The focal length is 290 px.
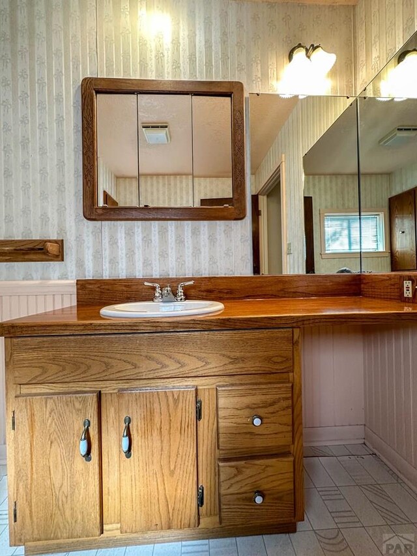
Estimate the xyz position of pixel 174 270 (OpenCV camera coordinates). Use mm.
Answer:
(-176, -41, 1530)

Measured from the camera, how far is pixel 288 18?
154 centimetres

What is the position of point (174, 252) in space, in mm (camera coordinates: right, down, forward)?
(-176, -133, 1534)

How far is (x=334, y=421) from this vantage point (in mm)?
1656

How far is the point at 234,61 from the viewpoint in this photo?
1.53m

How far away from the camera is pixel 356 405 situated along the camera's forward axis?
166cm

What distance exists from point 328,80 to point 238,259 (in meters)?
1.08

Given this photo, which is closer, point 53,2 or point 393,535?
point 393,535

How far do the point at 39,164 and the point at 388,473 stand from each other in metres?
2.29

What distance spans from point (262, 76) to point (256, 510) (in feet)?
6.36

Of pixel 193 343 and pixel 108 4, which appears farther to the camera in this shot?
pixel 108 4

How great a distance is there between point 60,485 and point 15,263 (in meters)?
1.05

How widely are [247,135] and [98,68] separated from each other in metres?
0.83

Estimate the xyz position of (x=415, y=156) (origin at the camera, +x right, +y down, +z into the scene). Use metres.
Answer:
(0.87, -0.51, 1.23)

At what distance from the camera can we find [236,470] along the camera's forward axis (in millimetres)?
970

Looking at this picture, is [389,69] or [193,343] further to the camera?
[389,69]

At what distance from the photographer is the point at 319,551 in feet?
3.33

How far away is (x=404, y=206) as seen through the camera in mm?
1274

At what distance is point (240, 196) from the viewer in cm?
152

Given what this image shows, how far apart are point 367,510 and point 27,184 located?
83.9 inches

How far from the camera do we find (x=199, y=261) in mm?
1544
